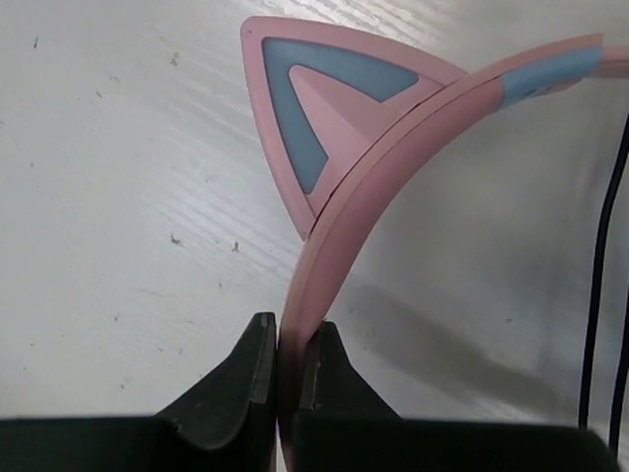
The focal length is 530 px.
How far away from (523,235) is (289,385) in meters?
0.110

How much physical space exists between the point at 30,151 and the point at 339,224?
0.159m

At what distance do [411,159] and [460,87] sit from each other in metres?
0.020

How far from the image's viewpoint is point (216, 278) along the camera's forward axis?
0.216 m

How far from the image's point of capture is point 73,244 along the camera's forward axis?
0.745 feet

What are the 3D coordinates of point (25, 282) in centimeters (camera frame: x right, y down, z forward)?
(-13.0, 2.1, 23.9)

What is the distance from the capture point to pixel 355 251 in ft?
0.410

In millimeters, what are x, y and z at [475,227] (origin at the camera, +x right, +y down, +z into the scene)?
(56, -3, 187)

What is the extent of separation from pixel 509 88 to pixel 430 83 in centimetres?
1.8

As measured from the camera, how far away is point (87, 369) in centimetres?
24.5

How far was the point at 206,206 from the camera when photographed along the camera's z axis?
20.8 centimetres

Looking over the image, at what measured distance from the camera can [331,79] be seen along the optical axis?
0.126 m

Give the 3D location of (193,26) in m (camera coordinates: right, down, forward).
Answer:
(-0.042, -0.073, 0.190)

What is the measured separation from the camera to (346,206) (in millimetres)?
121

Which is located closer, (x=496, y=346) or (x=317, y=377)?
(x=317, y=377)

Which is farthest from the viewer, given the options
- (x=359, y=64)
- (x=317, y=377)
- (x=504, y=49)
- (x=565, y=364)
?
(x=565, y=364)

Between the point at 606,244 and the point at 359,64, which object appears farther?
the point at 606,244

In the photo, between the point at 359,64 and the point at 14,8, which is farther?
the point at 14,8

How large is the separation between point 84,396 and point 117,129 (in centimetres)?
13.0

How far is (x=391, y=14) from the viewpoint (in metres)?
0.174

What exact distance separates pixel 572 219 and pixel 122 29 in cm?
17.1

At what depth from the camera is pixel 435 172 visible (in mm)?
185

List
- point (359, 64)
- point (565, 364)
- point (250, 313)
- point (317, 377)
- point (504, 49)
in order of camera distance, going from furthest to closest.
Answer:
point (250, 313), point (565, 364), point (504, 49), point (359, 64), point (317, 377)
